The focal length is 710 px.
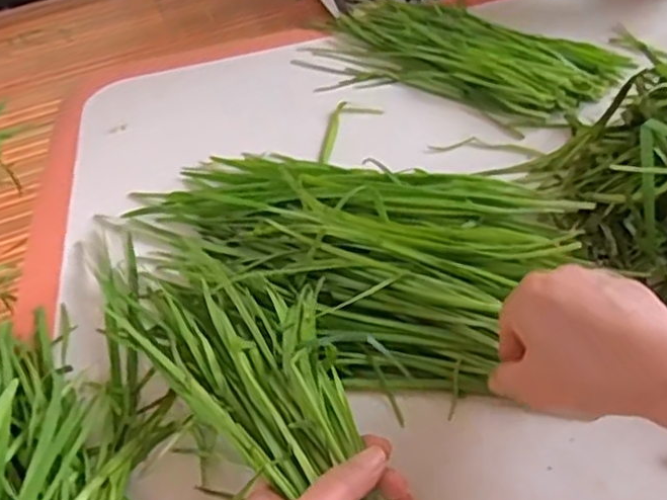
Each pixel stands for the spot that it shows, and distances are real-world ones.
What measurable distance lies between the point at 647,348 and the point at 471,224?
8.99 inches

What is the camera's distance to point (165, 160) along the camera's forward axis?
0.68m

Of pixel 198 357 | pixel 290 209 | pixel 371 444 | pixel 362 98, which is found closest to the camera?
pixel 371 444

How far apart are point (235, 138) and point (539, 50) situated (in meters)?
0.31

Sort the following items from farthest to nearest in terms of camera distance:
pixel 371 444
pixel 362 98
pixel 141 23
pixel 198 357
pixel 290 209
pixel 141 23 > pixel 362 98 > pixel 290 209 > pixel 198 357 > pixel 371 444

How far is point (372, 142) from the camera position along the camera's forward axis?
659 mm

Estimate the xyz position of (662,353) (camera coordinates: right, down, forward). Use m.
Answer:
(0.146, 0.046, 0.308)

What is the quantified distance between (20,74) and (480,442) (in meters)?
2.34

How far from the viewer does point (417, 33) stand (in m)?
0.75

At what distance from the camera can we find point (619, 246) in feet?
1.66

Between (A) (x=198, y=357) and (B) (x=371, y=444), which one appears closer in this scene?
(B) (x=371, y=444)

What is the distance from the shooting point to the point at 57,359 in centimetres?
51.2

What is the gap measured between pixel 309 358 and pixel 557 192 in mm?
267

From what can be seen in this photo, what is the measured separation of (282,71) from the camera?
2.522 feet

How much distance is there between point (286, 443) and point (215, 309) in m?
0.14

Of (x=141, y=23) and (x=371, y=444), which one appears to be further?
(x=141, y=23)

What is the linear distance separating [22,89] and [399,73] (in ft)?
6.25

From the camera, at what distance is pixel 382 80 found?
721 mm

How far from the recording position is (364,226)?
510mm

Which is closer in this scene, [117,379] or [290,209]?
[117,379]

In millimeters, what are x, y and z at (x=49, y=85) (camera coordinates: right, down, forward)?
(-880, -509, 2259)

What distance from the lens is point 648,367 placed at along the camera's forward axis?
1.009 feet

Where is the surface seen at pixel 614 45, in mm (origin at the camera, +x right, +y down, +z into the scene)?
(285, -207, 714)
